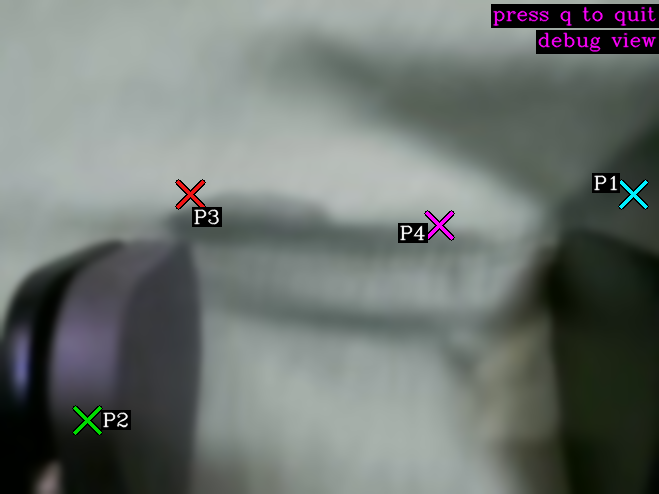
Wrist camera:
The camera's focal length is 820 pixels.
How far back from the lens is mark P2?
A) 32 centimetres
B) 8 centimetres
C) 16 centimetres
B) 8 centimetres
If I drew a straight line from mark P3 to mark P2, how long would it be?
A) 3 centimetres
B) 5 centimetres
B) 5 centimetres
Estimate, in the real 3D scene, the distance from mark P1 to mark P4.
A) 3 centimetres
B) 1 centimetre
A) 3 centimetres
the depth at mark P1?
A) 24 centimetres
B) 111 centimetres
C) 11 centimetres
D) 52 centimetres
C) 11 centimetres
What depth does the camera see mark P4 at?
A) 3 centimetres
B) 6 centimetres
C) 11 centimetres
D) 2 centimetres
C) 11 centimetres
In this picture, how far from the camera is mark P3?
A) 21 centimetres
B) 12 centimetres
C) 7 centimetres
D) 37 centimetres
B) 12 centimetres
